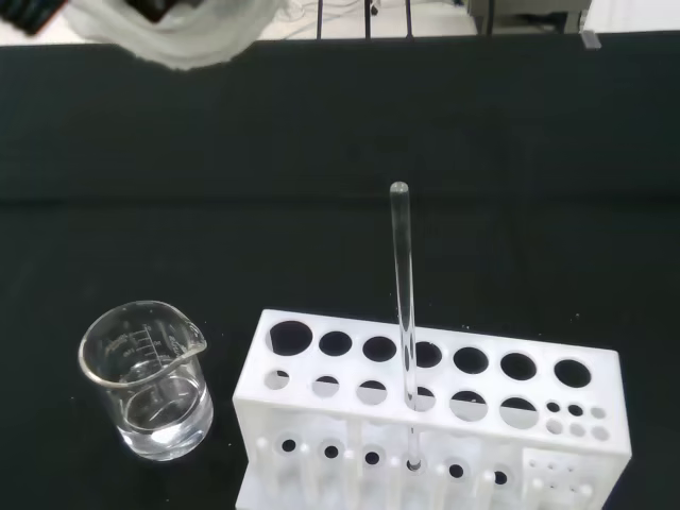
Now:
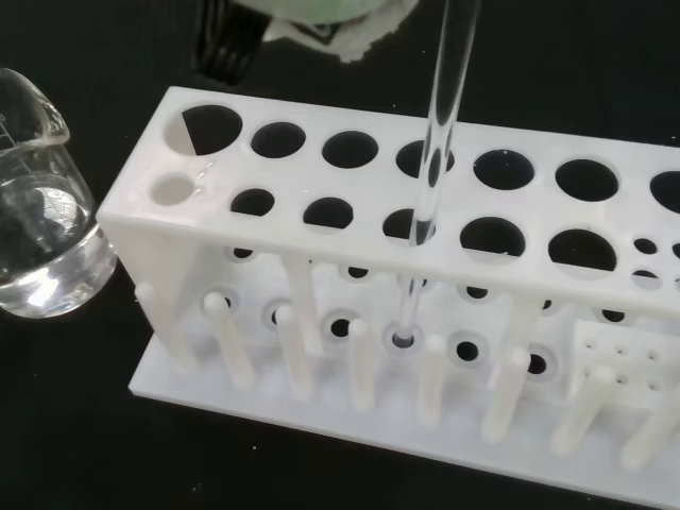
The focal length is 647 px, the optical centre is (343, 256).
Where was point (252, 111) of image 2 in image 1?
[317, 324]
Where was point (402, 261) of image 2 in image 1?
[417, 420]
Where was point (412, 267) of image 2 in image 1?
[423, 423]
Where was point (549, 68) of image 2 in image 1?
[494, 264]
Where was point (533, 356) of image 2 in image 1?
[497, 472]
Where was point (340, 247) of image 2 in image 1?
[381, 412]
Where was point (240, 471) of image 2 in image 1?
out of view
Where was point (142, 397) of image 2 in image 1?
out of view
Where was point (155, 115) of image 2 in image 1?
[257, 329]
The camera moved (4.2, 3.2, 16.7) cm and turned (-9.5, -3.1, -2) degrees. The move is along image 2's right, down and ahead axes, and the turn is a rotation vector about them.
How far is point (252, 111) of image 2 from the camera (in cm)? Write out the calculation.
In image 1: (317, 324)
Lens distortion: small
Corrected for the turn = (317, 324) rotated by (9.5, 3.1, 2) degrees = (352, 216)
Disparity in y = 216 - 111 = 105 px
Pixels from centre = 216 - 256 = -40 px
Depth = (focal length × move down - pixels from centre × move ahead) / disparity = (647 × 3.2 - (-40) × 16.7) / 105 = (2070.4 - (-668)) / 105 = 2738.4 / 105 = 26.1 cm
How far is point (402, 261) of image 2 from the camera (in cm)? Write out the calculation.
In image 1: (417, 420)
Lens distortion: small
Corrected for the turn = (417, 420) rotated by (9.5, 3.1, 2) degrees = (446, 313)
Disparity in y = 313 - 261 = 52 px
Pixels from centre = 313 - 256 = 57 px
Depth = (focal length × move down - pixels from centre × move ahead) / disparity = (647 × 3.2 - 57 × 16.7) / 52 = (2070.4 - 951.9) / 52 = 1118.5 / 52 = 21.5 cm
